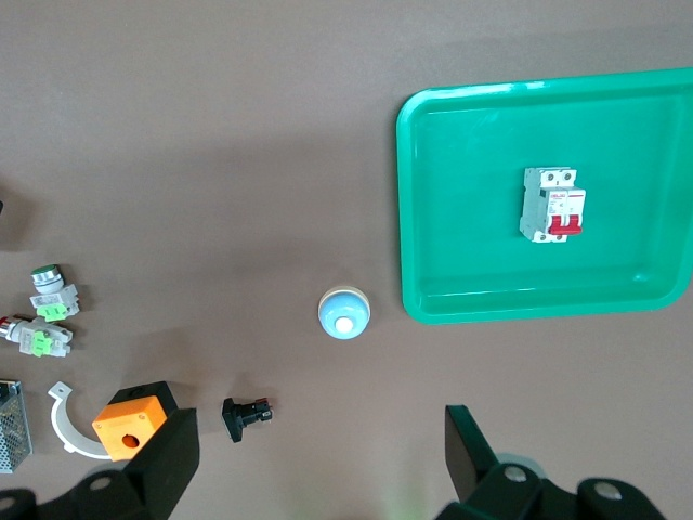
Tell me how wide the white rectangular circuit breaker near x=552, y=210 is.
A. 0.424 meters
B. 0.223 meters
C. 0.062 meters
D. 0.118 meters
C.
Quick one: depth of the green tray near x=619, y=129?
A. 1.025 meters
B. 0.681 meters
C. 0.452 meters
C.
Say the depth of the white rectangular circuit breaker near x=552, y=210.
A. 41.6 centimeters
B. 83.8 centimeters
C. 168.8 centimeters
A.
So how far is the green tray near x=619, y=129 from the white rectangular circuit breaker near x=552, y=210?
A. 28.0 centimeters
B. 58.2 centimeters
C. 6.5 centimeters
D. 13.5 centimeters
D.
